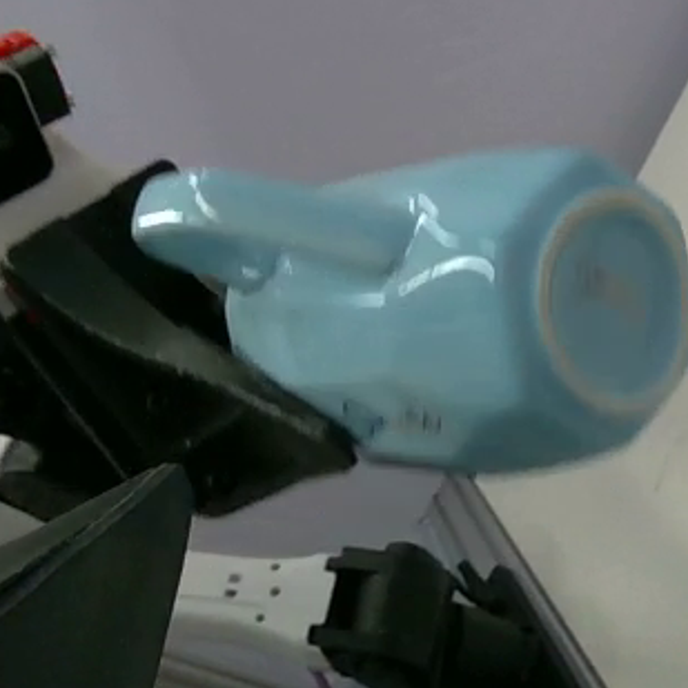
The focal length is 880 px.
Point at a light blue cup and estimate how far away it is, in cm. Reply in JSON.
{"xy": [484, 310], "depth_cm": 15.6}
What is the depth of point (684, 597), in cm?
50.2
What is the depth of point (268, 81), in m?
0.740
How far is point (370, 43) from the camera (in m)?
0.751
